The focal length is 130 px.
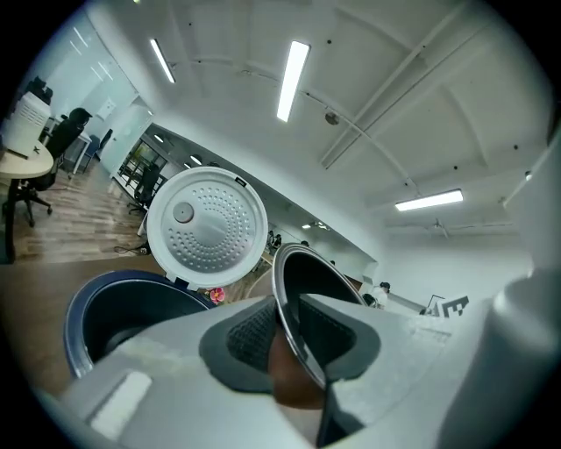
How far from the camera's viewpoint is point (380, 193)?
8.884 ft

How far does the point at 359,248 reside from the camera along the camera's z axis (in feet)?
10.179

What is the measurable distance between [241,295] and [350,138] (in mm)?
3448

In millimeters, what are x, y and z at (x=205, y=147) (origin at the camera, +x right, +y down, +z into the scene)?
(-1896, -1928, 2571)

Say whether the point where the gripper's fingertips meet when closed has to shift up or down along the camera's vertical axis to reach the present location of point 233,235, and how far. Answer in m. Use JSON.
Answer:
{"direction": "up", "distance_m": 0.038}

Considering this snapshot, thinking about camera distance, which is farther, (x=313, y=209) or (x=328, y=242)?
(x=328, y=242)

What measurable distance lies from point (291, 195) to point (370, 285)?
126.69 inches

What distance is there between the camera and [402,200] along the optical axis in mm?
2210

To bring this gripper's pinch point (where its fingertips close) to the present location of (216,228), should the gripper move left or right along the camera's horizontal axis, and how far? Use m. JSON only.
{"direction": "left", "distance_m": 0.161}

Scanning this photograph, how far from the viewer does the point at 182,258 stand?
24.0cm

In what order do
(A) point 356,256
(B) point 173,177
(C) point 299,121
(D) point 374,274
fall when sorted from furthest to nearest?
(A) point 356,256 → (D) point 374,274 → (C) point 299,121 → (B) point 173,177

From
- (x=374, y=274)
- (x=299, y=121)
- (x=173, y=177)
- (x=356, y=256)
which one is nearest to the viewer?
(x=173, y=177)

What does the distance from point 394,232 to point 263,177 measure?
388.3 cm

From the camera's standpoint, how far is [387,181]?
2.287 m

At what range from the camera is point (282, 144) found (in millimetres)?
2859

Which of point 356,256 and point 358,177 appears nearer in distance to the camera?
point 358,177

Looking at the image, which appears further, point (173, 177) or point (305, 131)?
point (305, 131)

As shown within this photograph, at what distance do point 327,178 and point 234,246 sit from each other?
3.238 metres

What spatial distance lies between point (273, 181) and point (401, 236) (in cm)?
372.3

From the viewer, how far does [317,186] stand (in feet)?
9.792

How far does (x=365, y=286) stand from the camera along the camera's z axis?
3273 millimetres

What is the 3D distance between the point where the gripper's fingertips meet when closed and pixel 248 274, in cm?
354.0

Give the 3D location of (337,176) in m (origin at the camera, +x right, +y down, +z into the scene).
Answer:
(1.305, -1.319, 3.090)

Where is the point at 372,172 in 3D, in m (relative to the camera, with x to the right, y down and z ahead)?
(1.834, -1.198, 2.381)

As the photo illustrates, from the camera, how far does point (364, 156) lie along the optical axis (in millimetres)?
2175

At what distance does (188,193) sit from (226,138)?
3.430 metres

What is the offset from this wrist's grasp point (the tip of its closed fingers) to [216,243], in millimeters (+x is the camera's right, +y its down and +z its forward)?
(-163, -21, 164)
